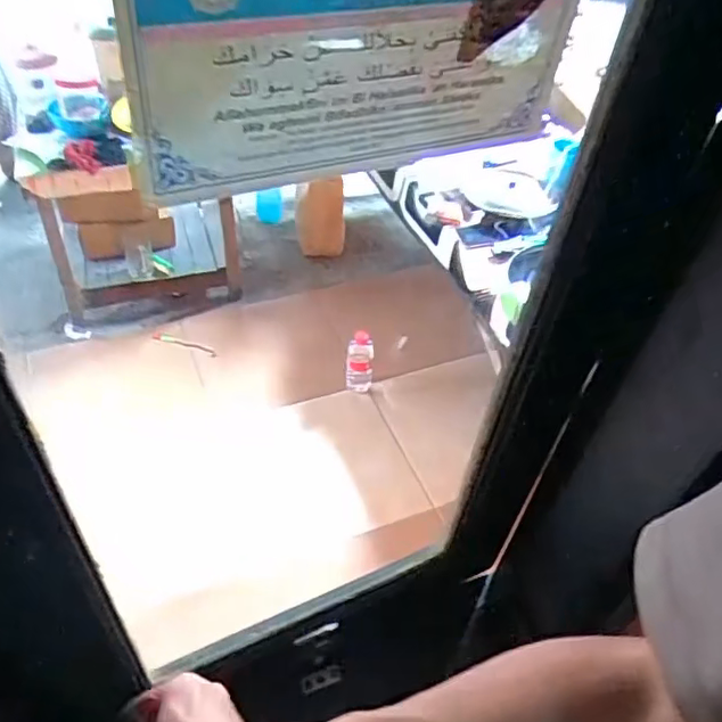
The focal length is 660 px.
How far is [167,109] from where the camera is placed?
7.82 inches

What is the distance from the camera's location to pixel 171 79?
0.192 meters

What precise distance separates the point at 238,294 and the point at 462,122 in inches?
69.76

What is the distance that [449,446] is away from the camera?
1.740m

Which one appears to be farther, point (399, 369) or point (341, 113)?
point (399, 369)

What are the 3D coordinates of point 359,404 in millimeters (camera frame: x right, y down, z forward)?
(-4, 115, 1741)

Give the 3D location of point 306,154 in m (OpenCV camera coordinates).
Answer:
(-0.019, -0.072, 0.232)

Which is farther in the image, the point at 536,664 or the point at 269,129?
the point at 536,664

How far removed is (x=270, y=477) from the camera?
164.0cm

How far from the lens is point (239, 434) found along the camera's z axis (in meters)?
1.646

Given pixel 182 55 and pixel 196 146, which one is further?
pixel 196 146

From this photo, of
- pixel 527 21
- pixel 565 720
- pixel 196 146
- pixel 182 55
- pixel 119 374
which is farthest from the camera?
pixel 119 374

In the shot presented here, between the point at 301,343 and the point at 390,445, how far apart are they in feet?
1.282

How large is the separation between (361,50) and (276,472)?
149.9 centimetres

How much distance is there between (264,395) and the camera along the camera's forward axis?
1.834 meters

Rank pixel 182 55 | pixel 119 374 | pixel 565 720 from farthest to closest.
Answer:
pixel 119 374 → pixel 565 720 → pixel 182 55

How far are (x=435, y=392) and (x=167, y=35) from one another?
1.642 meters

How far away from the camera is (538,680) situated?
33.0 centimetres

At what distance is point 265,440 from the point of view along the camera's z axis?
1660mm

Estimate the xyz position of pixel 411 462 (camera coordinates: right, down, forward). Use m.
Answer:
(0.130, 0.261, 1.698)

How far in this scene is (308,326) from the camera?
185.0cm

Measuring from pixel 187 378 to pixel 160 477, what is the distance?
0.264 meters

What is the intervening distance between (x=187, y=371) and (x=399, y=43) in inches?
63.62
